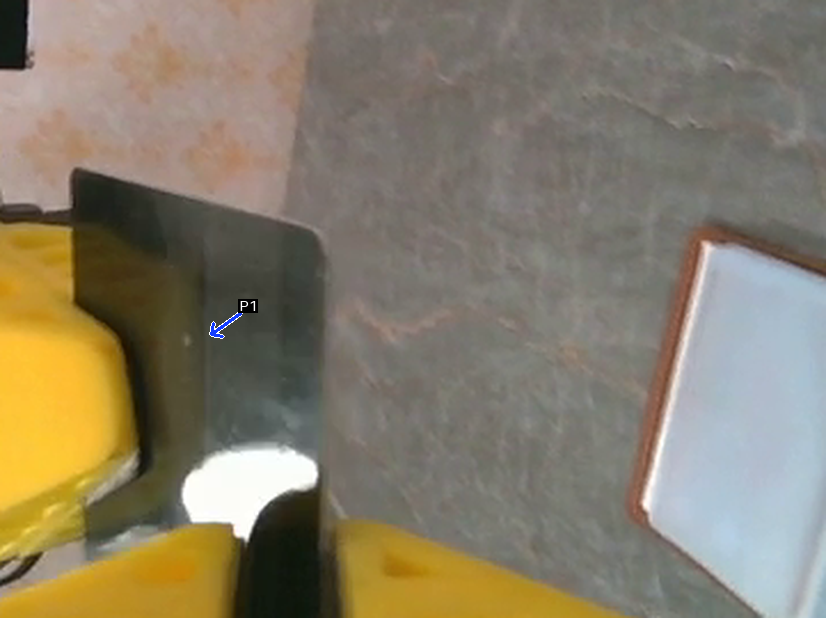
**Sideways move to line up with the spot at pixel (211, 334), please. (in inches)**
left by 0.3 inches

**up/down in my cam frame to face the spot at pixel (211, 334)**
up

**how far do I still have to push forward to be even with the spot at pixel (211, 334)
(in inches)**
0.5 inches

